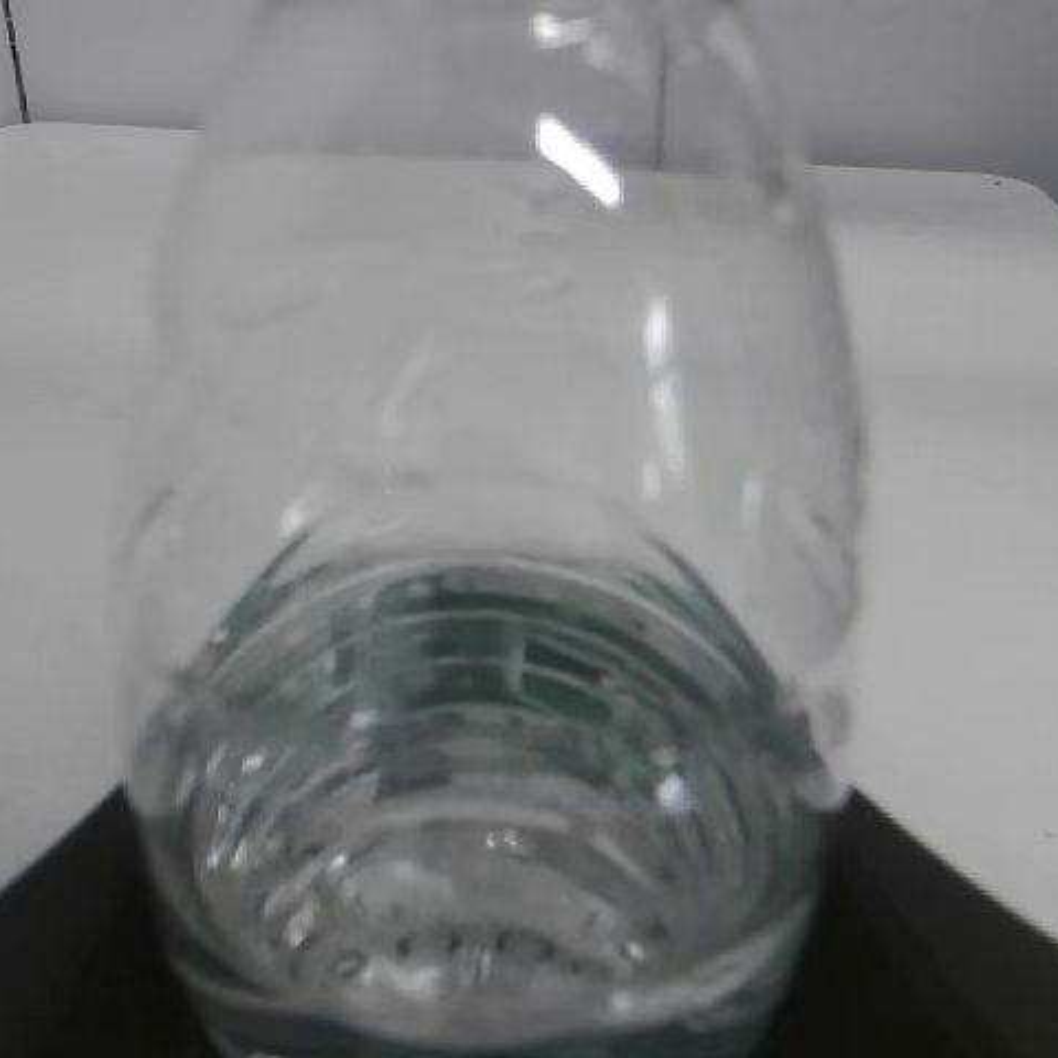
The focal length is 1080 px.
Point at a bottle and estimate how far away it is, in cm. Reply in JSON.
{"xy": [527, 490], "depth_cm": 30.8}
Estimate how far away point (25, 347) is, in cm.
37.5
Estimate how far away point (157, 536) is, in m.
0.283
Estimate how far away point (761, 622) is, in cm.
26.3
